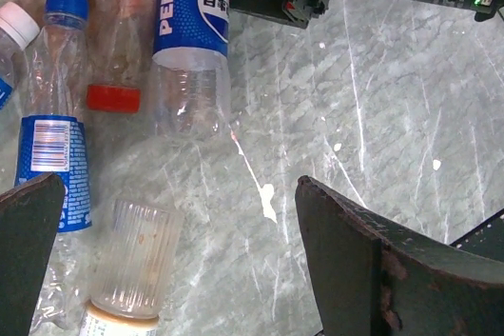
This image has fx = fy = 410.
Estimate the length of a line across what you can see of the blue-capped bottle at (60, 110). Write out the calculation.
Real size: about 4.4 cm
Endpoints: (23, 111), (82, 110)
Size in pixels = sqrt((82 - 23)^2 + (111 - 110)^2) = 59 px
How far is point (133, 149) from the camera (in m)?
0.34
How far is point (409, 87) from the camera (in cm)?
39.6
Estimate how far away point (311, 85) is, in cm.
37.5
